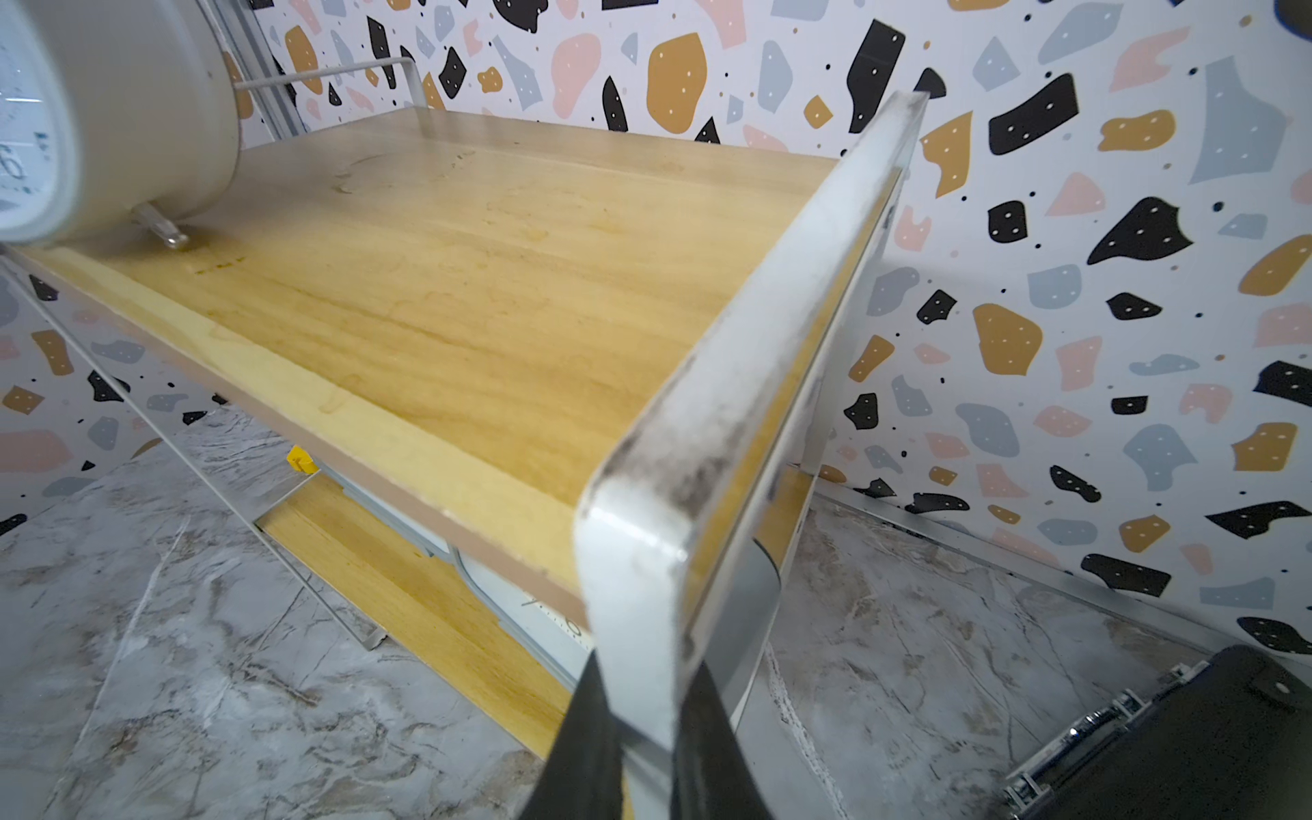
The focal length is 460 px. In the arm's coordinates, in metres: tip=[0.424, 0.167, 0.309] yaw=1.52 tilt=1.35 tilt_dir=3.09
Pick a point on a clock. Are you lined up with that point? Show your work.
Clock: at (128, 121)
Going straight down, the gripper lands at: (649, 669)
Offset right in the picture ~ -0.140 m
Offset up in the picture ~ 0.100 m
Picture right, in the arm's axes = (cos(yaw), sin(yaw)) = (cos(1.52), sin(1.52)) = (0.051, 0.999)
Picture up, in the arm's axes = (-sin(yaw), cos(yaw)) = (-0.999, 0.051)
Move = offset right * picture right + offset up * picture up = -0.140 * (0.051, 0.999) + 0.100 * (-0.999, 0.051) = (-0.107, -0.135) m
Goal = tip + move = (0.424, 0.167) + (-0.107, -0.135) = (0.317, 0.032) m
Distance to move = sqrt((-0.107)**2 + (-0.135)**2) = 0.172 m
Lined up (within 0.02 m)? 0.172 >= 0.02, so no
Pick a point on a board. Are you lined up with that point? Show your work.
Board: at (462, 283)
Going straight down, the gripper lands at: (649, 669)
Offset right in the picture ~ -0.050 m
Offset up in the picture ~ 0.076 m
Picture right, in the arm's axes = (cos(yaw), sin(yaw)) = (cos(1.52), sin(1.52)) = (0.051, 0.999)
Picture up, in the arm's axes = (-sin(yaw), cos(yaw)) = (-0.999, 0.051)
Move = offset right * picture right + offset up * picture up = -0.050 * (0.051, 0.999) + 0.076 * (-0.999, 0.051) = (-0.078, -0.046) m
Goal = tip + move = (0.424, 0.167) + (-0.078, -0.046) = (0.346, 0.121) m
Distance to move = sqrt((-0.078)**2 + (-0.046)**2) = 0.091 m
Lined up (within 0.02 m)? 0.091 >= 0.02, so no
